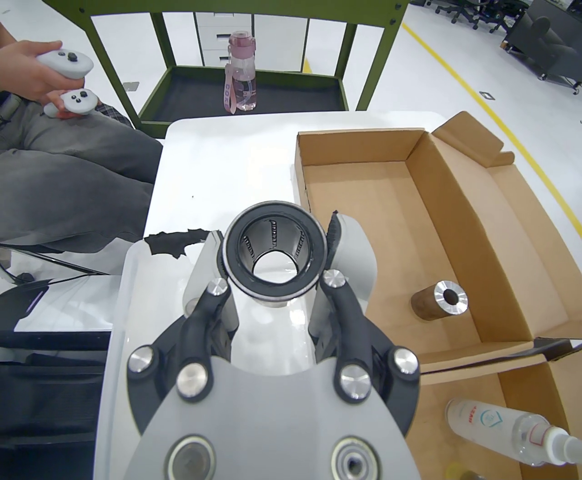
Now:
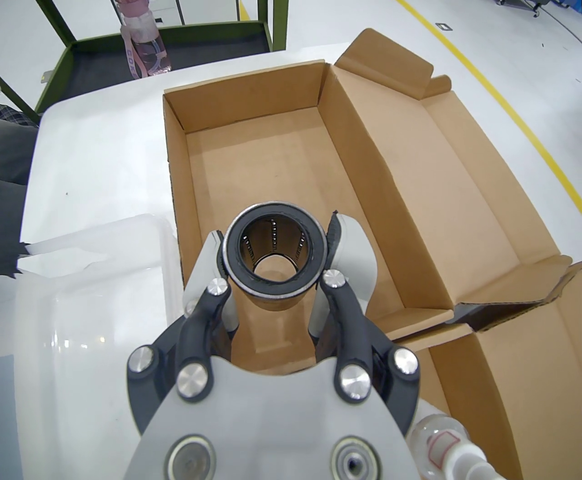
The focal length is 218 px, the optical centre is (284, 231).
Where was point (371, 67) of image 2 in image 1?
[457, 139]
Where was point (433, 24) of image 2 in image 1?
[477, 92]
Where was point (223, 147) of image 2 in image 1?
[328, 182]
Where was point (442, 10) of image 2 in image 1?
[487, 80]
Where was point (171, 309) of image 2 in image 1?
hidden
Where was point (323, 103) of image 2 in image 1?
[413, 160]
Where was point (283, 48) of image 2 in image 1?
[366, 107]
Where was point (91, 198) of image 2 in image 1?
[214, 204]
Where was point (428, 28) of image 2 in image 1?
[472, 96]
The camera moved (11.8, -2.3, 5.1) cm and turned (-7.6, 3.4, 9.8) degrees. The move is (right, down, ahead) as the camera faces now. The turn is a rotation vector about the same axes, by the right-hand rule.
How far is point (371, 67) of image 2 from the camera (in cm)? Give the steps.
Same point in image 1: (457, 139)
Lens distortion: too large to triangulate
Depth ≈ 28.9 cm
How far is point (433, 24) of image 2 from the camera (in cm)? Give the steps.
Same point in image 1: (477, 92)
Lens distortion: too large to triangulate
Depth ≈ 153.0 cm
